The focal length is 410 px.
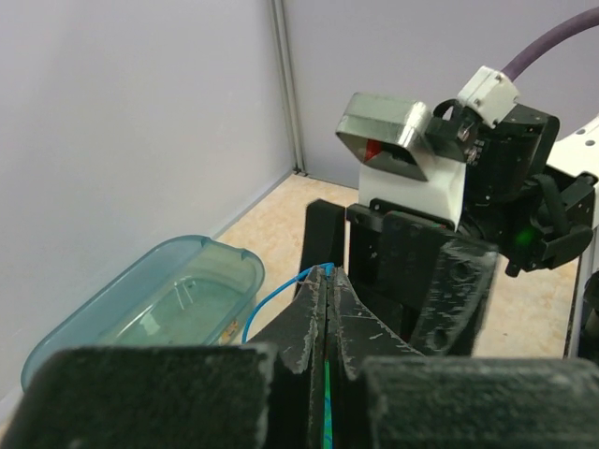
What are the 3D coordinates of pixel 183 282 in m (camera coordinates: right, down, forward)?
(-0.228, 0.116, 0.821)

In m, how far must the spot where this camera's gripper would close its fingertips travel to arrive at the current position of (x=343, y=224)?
0.078

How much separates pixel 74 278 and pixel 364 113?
2.198ft

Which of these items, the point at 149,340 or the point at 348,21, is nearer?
the point at 149,340

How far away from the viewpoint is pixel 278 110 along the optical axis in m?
1.042

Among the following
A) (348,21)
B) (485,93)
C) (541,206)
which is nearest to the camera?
(485,93)

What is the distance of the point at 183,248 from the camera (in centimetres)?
81.1

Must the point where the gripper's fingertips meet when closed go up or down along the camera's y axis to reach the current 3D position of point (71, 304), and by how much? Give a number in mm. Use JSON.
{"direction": "down", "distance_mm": 117}

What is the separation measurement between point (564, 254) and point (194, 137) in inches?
28.23

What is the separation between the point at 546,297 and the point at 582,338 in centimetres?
10.2

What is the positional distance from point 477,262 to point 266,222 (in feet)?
2.627

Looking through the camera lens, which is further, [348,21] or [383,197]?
[348,21]

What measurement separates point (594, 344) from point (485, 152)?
20.54 inches

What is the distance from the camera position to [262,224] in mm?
956

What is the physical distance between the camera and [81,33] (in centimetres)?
60.9

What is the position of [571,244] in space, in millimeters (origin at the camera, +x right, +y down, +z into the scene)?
(195, 14, 274)

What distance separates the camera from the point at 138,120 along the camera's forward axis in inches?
28.42

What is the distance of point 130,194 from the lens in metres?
0.747

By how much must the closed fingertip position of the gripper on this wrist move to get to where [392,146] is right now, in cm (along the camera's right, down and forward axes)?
(3.3, -5.5, 3.5)

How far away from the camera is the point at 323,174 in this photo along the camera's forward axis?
1.146m

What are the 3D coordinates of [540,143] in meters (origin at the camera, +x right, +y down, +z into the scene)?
(0.156, -0.053, 0.250)

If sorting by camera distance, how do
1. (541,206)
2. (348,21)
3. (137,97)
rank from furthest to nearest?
(348,21), (137,97), (541,206)

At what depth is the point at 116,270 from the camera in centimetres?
76.8

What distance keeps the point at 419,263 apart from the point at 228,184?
2.617 ft

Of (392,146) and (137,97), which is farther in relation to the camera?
(137,97)

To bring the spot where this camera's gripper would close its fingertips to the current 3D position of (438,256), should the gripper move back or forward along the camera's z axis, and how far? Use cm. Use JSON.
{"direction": "forward", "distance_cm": 3.9}

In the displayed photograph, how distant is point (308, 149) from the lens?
3.709ft
